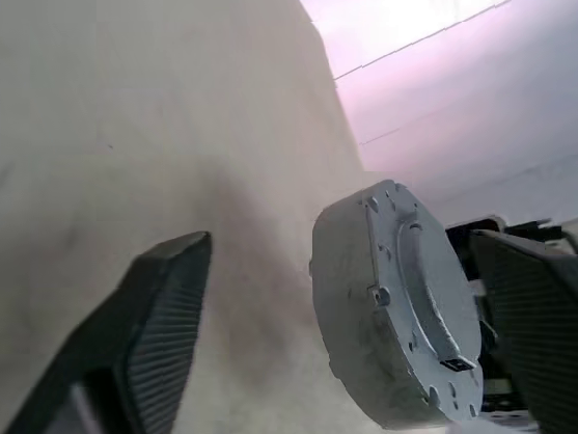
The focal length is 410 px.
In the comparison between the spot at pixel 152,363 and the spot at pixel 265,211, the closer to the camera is the spot at pixel 152,363.
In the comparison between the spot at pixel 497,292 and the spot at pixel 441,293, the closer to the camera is the spot at pixel 497,292.
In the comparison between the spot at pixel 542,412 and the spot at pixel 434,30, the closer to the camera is the spot at pixel 542,412.
